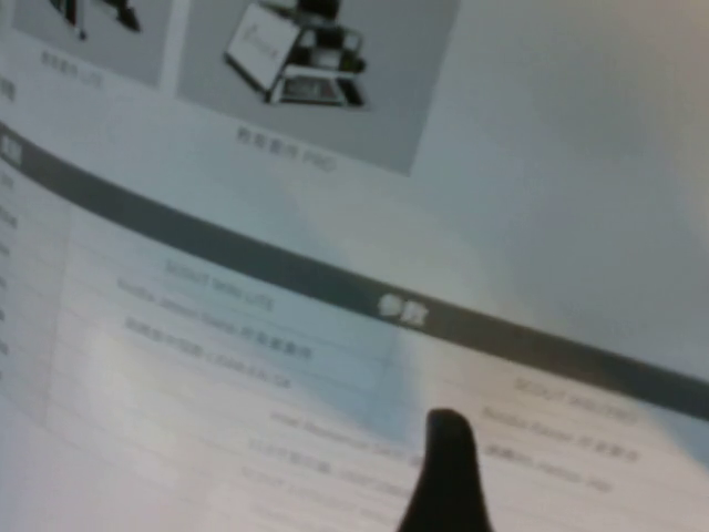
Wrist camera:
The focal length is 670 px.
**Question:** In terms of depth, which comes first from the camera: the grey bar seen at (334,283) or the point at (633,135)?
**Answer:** point at (633,135)

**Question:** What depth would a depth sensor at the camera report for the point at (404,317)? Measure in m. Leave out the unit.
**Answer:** 0.13

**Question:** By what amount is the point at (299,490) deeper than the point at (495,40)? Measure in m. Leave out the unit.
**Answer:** 0.04

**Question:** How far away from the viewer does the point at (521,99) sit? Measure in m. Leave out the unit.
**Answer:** 0.12

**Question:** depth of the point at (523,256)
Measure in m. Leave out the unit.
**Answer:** 0.13

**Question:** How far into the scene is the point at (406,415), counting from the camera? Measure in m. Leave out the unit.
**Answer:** 0.14

